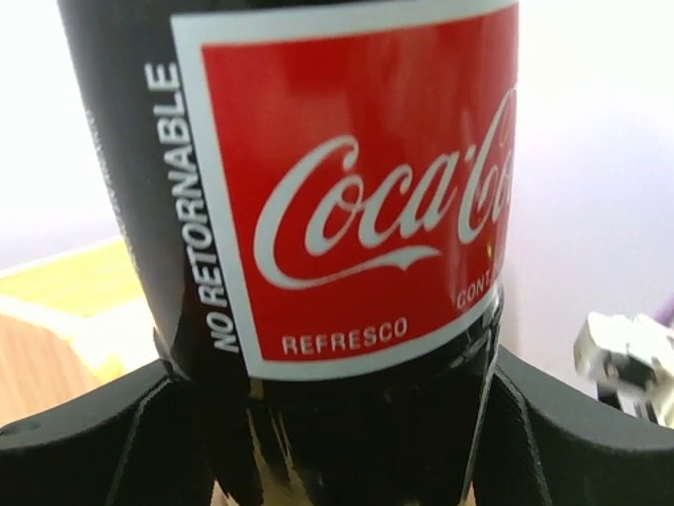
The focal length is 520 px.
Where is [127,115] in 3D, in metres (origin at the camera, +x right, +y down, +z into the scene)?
(-0.025, -0.017, 0.064)

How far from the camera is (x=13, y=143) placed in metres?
0.445

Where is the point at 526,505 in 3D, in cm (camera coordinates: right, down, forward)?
(3.0, 4.0, 8.0)

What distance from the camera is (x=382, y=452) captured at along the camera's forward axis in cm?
8.3

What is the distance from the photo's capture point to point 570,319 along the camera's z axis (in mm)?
636

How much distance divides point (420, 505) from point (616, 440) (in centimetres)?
4.3

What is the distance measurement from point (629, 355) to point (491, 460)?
0.626ft

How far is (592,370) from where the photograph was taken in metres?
0.263

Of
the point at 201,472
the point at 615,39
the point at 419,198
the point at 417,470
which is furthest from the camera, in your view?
the point at 615,39

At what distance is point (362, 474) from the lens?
0.084 metres

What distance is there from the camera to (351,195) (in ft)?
0.209

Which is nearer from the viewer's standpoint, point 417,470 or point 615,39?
point 417,470

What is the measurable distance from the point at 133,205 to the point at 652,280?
630 millimetres

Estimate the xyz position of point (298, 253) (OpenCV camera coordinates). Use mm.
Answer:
(-5, 0, 67)

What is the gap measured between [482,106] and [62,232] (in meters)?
0.493

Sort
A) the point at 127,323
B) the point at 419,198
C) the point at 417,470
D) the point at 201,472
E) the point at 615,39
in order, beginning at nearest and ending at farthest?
1. the point at 419,198
2. the point at 417,470
3. the point at 201,472
4. the point at 127,323
5. the point at 615,39

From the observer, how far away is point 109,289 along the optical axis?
16.94 inches

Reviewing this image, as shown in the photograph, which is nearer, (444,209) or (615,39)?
(444,209)

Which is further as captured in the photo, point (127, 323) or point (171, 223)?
point (127, 323)

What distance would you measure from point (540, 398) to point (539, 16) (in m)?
0.567

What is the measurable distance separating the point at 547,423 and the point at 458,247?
0.029m

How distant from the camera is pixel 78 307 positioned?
0.411 metres

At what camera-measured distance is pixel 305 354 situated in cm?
7.3
